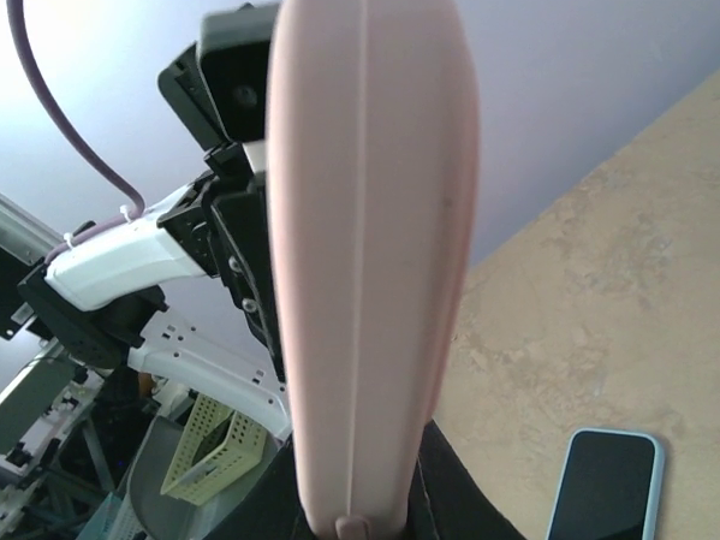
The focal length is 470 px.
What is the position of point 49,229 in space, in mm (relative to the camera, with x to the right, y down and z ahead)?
(-508, -67, 768)

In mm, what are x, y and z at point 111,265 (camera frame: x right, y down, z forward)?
(-206, -4, 389)

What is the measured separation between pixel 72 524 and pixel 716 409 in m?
3.693

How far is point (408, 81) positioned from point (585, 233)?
2.046 feet

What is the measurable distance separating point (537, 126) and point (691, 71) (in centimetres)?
22.2

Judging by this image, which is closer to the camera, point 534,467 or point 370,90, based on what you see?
point 370,90

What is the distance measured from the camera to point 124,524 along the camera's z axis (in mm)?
1161

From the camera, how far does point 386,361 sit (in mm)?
52

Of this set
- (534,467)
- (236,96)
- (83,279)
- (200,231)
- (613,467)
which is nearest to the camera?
(236,96)

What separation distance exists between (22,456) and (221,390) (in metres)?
3.441

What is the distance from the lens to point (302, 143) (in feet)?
0.146

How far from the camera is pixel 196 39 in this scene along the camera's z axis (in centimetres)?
63.0

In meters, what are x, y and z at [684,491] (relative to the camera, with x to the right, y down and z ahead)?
(0.236, 0.161, 0.337)

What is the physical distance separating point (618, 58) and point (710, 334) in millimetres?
439

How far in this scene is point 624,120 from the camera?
2.262 ft

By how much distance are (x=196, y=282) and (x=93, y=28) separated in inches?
15.95

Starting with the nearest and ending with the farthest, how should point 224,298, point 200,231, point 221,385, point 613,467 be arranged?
point 200,231 < point 613,467 < point 221,385 < point 224,298

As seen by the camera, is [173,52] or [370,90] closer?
[370,90]

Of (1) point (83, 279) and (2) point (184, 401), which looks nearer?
(1) point (83, 279)

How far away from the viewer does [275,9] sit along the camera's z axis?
16.8 cm

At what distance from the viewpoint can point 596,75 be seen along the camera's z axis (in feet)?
2.162

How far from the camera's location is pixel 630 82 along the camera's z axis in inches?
26.15

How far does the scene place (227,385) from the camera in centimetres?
49.7
